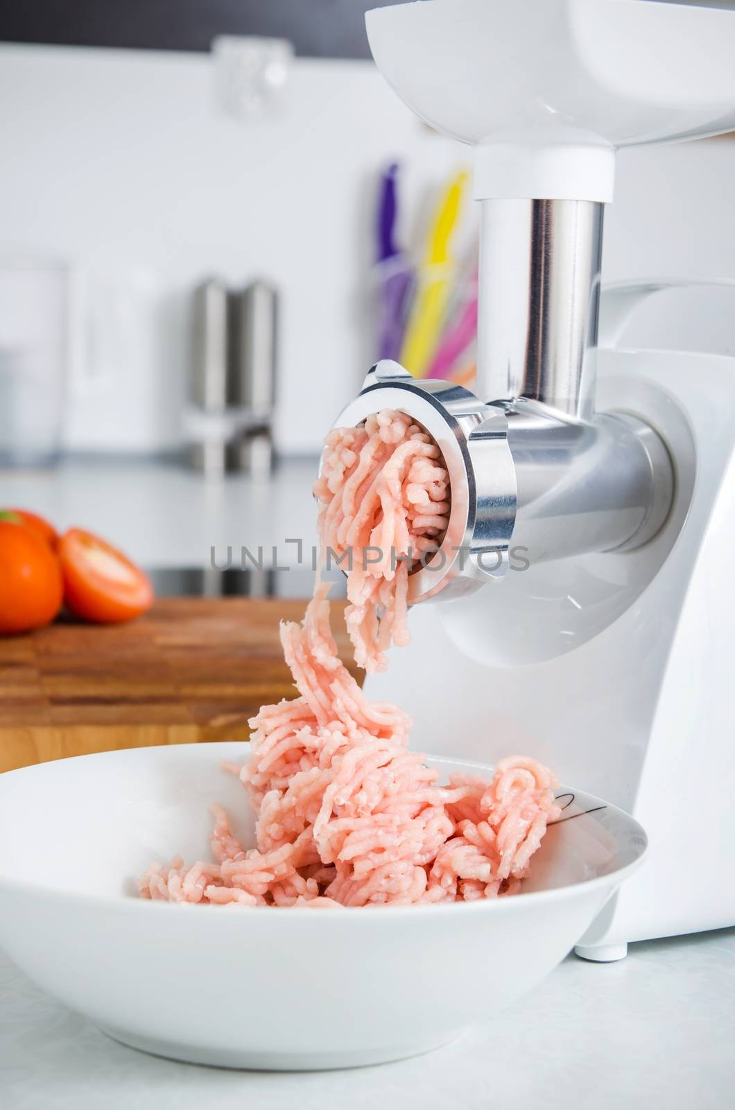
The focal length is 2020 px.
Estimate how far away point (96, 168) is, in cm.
208.7
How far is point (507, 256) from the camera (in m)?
0.95
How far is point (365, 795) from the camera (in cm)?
89.8
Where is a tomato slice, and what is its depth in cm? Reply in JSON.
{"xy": [101, 580], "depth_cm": 119.7}
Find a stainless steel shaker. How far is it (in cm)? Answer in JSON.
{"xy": [232, 379], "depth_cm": 211.5}
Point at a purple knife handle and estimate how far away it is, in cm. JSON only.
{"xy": [387, 216], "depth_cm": 211.1}
